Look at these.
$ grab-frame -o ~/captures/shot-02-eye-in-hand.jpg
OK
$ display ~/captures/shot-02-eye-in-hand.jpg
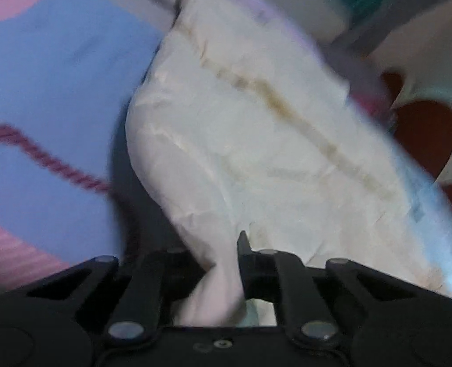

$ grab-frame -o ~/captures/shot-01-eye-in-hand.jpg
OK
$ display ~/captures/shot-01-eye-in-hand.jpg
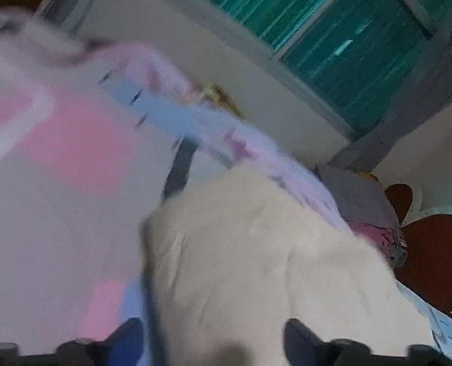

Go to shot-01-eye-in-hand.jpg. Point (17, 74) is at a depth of 336 millimeters.
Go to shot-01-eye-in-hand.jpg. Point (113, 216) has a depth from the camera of 284 millimeters.
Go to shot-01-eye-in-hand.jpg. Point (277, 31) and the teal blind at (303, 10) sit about 196 millimeters from each other.
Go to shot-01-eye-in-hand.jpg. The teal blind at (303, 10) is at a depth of 1744 millimeters.
